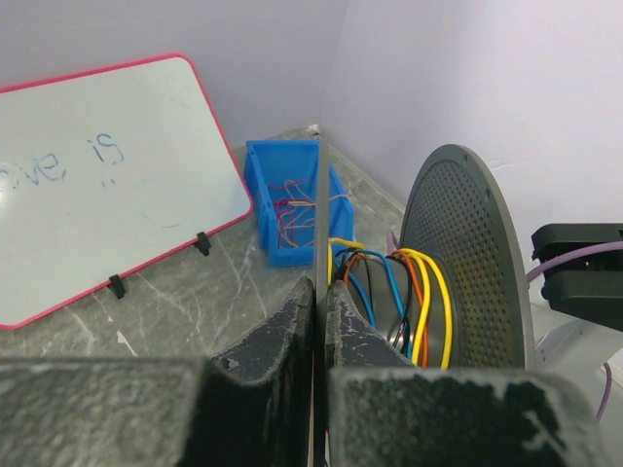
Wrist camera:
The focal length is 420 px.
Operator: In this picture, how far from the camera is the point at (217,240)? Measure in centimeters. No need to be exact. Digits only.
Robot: 78
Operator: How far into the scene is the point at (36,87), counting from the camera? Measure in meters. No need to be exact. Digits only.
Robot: 0.61
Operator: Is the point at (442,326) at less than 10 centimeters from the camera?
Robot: no
